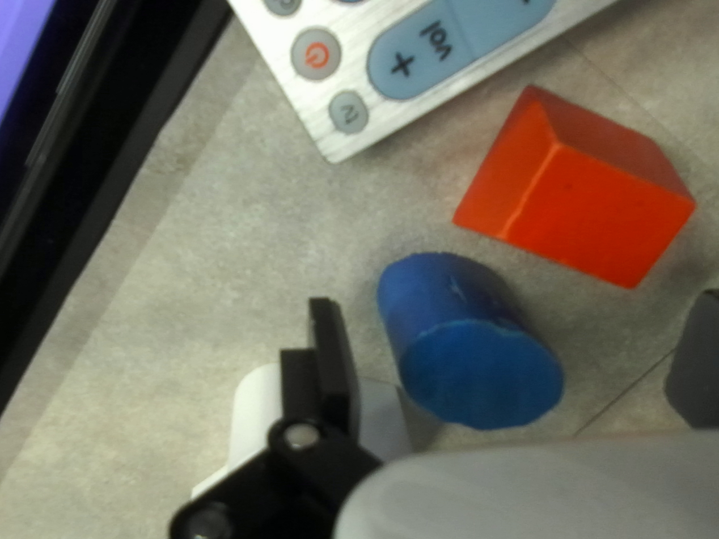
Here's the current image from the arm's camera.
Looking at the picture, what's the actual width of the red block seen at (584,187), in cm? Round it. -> approx. 5 cm
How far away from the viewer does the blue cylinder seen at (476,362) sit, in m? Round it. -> approx. 0.15 m
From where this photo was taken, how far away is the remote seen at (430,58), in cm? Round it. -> approx. 13 cm
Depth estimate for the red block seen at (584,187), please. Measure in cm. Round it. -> approx. 14 cm
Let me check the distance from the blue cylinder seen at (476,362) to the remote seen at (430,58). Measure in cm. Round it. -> approx. 7 cm
